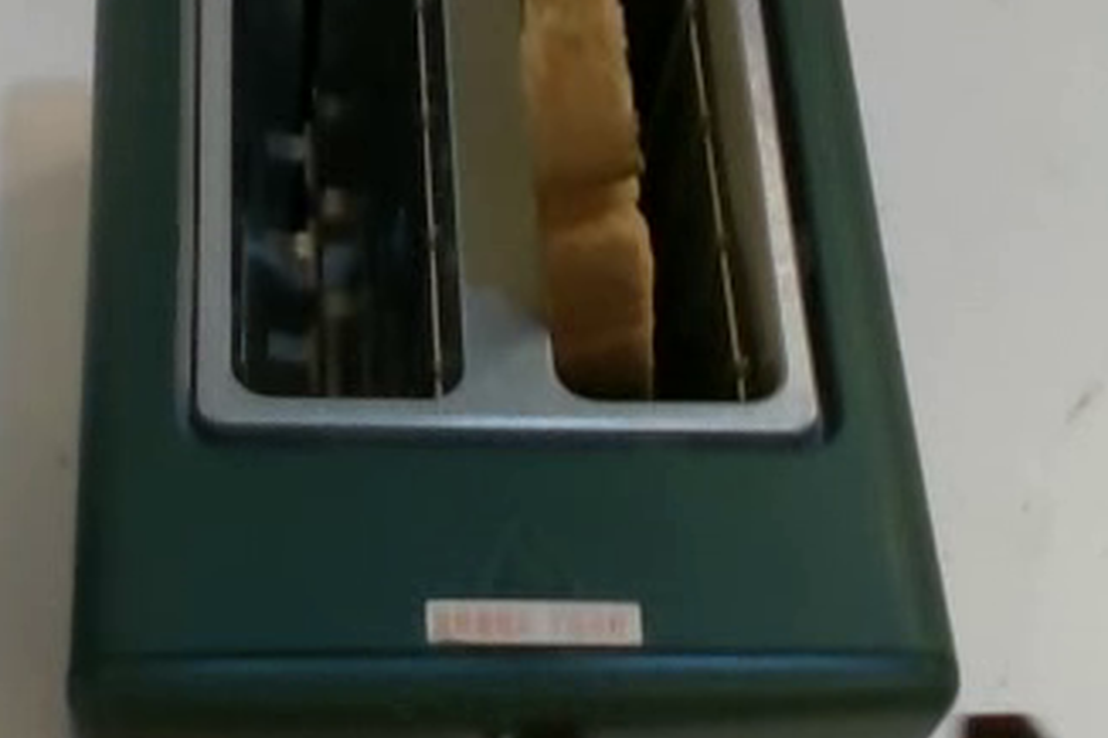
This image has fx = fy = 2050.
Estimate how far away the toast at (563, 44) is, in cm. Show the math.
True span ≈ 1.4 cm
Opposite edges: (521, 48), (623, 39)
Apparent span = √((623 - 521)² + (48 - 39)²) = 102 px
Distance = focal length · true span / apparent span = 2050 · 1.4 / 102 = 28.1 cm
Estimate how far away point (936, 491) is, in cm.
48.8
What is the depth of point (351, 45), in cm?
42.4
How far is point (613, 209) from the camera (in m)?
0.29
